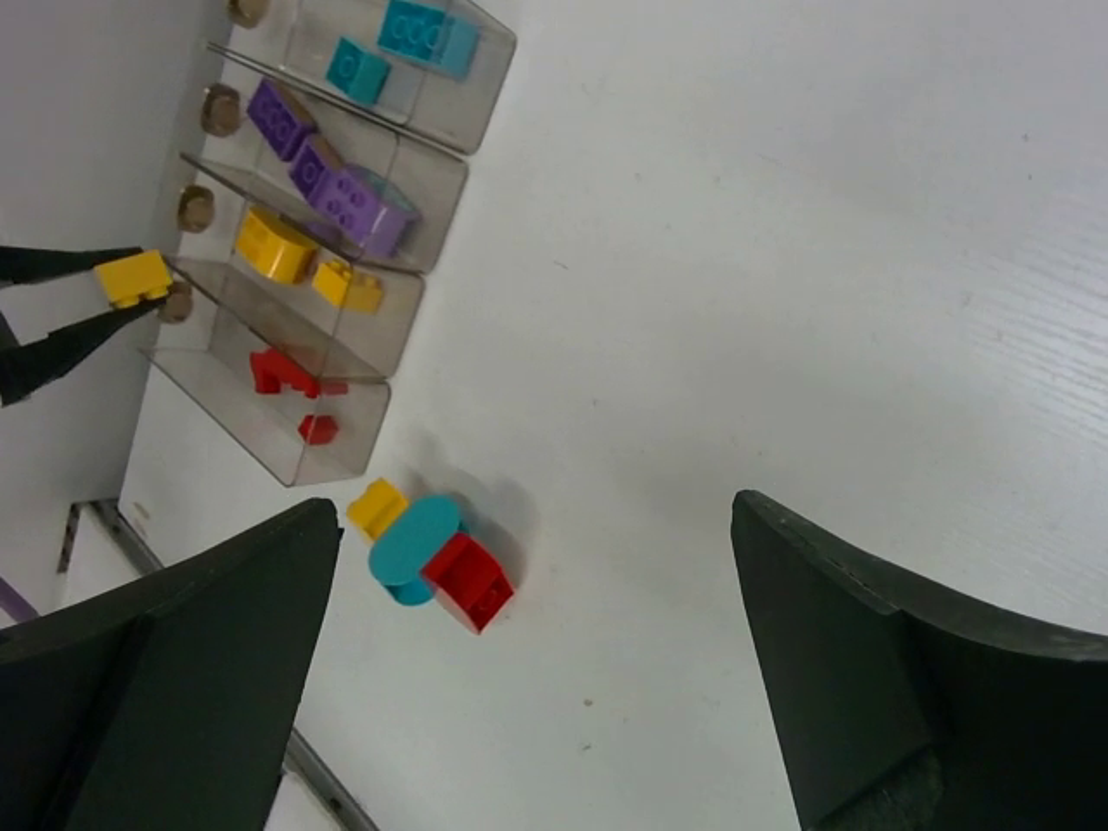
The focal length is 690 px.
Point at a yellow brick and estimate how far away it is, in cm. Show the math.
Pixel: (135, 277)
Endpoints: (128, 258), (140, 298)
Span in the image = √((140 − 128)² + (298 − 258)²) = 42 px
Physical span ≈ 2.2 cm
Distance from the camera = focal length × physical span / span in the image = 690 × 2.2 / 42 = 36.1 cm
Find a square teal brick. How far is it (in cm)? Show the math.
Pixel: (355, 70)
Endpoints: (346, 93), (367, 52)
Span in the image = √((367 − 346)² + (93 − 52)²) = 46 px
Physical span ≈ 3.0 cm
Distance from the camera = focal length × physical span / span in the image = 690 × 3.0 / 46 = 45.0 cm
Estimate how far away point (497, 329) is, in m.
0.421
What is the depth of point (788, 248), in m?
0.323
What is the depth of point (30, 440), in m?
0.685
